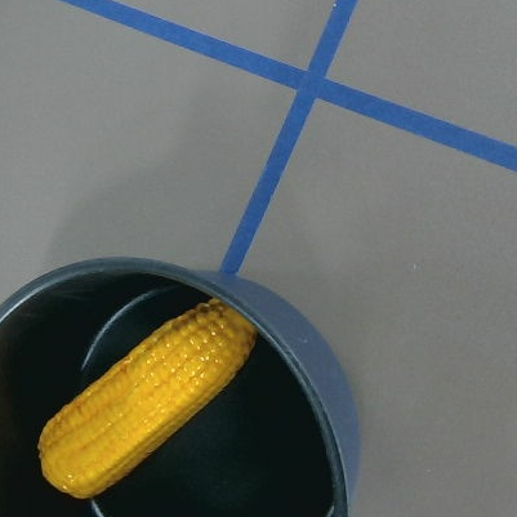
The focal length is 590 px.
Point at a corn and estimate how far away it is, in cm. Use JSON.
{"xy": [99, 437], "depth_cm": 27.8}
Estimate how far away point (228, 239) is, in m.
0.304
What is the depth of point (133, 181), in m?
0.321
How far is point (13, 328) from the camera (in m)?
0.256
